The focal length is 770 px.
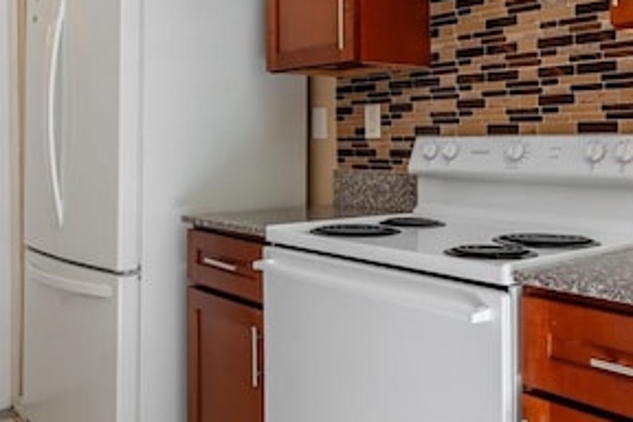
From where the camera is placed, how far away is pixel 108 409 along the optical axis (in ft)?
7.90

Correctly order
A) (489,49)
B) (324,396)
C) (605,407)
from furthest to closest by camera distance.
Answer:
(489,49), (324,396), (605,407)

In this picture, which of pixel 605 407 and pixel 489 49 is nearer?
pixel 605 407

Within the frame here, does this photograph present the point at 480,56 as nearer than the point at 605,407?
No

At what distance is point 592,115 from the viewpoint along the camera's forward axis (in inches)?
77.1

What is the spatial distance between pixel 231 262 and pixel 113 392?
0.57 metres

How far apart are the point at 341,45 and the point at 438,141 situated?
41 cm

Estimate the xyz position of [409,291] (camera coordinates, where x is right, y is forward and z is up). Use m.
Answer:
(0.19, 1.56, -0.16)

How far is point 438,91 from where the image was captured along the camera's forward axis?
2.40 metres

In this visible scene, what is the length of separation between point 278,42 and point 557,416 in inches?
59.4

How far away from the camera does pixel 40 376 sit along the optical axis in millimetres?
2793

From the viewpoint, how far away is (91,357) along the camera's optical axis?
2489 mm

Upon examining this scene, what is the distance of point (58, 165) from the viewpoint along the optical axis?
2585mm

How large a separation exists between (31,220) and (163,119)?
2.47 feet

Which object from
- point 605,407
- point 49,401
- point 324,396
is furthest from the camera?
point 49,401

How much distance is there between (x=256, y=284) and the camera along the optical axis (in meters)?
2.15

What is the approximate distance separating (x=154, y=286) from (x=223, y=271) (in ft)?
0.91

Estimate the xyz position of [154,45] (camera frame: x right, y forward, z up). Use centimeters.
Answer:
(-51, 235, 52)

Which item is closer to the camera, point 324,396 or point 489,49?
point 324,396

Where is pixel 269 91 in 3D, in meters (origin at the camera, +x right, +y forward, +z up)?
(-0.17, 2.69, 0.43)

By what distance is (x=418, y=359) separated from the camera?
1556 millimetres

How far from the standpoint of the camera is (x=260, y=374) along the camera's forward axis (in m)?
2.15

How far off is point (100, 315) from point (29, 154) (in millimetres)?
743
